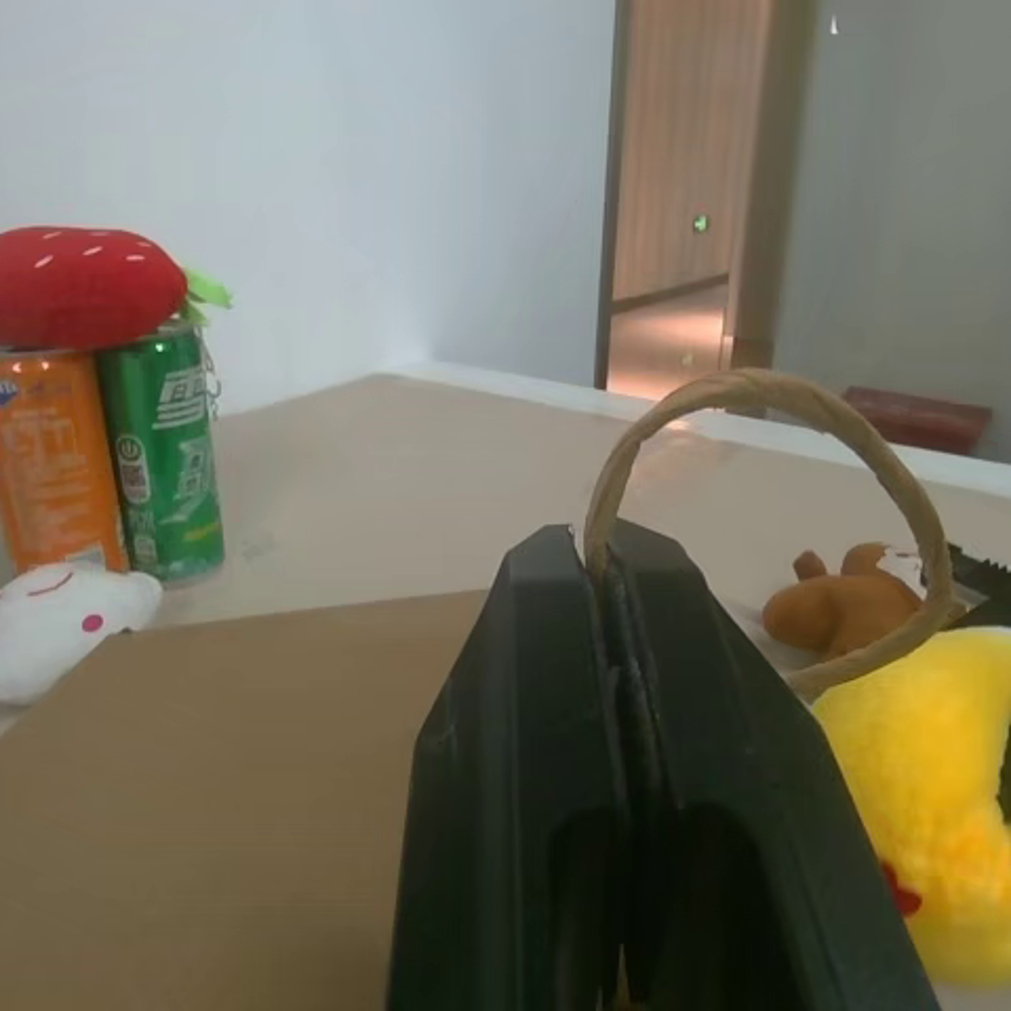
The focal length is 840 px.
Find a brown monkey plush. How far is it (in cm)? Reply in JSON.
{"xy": [849, 601], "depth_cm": 39.8}
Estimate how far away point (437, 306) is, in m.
1.003
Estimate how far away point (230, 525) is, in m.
0.549
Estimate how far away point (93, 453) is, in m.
0.429
